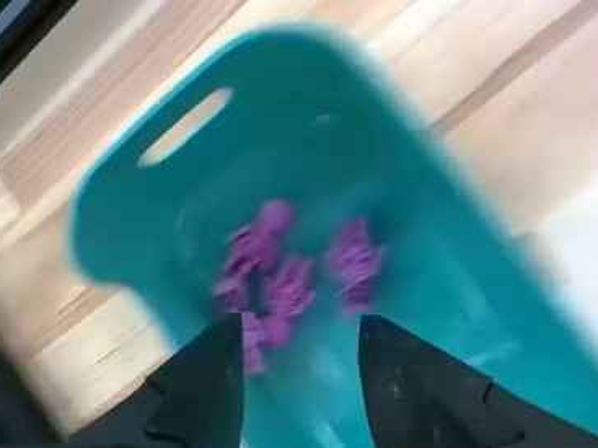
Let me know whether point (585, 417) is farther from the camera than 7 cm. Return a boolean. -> True
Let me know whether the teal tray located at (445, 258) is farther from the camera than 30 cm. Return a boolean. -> False
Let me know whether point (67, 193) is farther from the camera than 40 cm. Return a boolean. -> False
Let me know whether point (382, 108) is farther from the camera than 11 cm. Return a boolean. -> True
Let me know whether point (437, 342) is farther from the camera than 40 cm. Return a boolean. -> False
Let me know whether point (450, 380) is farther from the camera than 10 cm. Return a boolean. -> False
